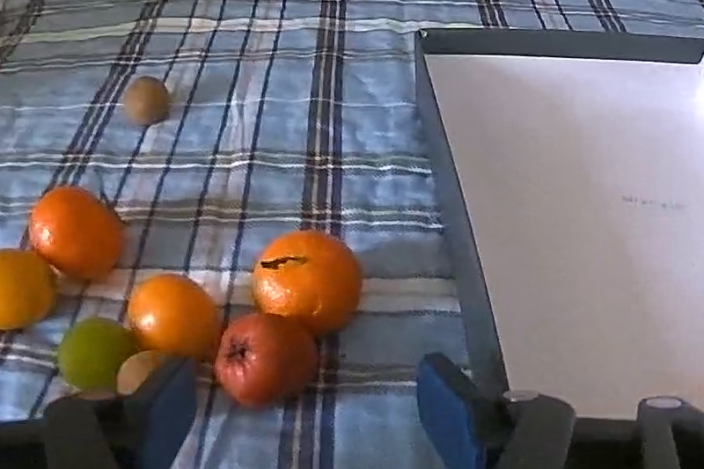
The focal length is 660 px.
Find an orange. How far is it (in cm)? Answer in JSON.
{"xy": [306, 280], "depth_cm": 21.6}
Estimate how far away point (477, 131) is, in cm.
30.5
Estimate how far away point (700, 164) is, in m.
0.280
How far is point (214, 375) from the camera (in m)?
0.213
